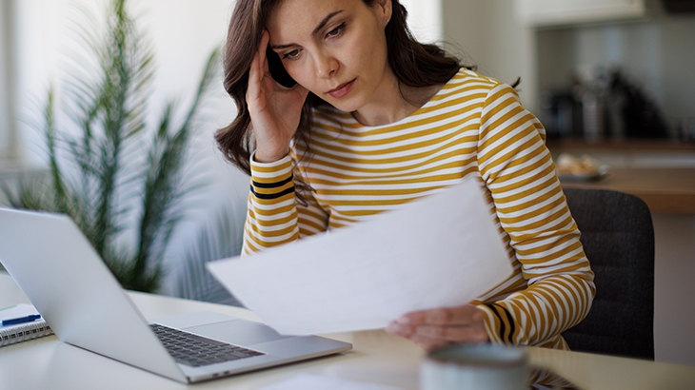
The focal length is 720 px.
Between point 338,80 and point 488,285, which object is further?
point 338,80

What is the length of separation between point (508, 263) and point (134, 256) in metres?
2.25

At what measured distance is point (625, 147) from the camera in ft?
12.6

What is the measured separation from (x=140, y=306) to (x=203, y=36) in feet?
7.83

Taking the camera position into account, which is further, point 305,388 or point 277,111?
point 277,111

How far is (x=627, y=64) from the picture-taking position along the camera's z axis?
431cm

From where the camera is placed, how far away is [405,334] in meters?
0.73

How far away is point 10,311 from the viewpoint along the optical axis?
1.09 meters

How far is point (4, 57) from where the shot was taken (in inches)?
132

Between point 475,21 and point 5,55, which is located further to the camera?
point 475,21

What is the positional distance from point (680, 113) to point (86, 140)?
131 inches

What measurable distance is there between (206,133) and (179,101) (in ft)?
1.84

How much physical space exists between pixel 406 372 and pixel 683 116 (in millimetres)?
3940

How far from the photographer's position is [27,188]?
2.65 m

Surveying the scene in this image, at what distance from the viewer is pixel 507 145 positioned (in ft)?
3.64

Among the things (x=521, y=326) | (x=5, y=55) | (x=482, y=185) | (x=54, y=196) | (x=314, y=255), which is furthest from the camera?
(x=5, y=55)

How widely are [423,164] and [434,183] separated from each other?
42 mm

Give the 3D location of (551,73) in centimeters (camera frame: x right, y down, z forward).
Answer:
(126, -75, 444)

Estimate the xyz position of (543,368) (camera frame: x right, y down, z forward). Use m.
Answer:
(0.21, 0.18, 0.75)

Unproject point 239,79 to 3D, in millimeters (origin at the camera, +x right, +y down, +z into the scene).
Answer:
(-192, -205, 1272)

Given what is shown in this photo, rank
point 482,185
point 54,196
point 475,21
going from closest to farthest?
1. point 482,185
2. point 54,196
3. point 475,21

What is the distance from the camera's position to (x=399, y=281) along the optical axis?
68cm

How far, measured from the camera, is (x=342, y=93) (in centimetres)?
119
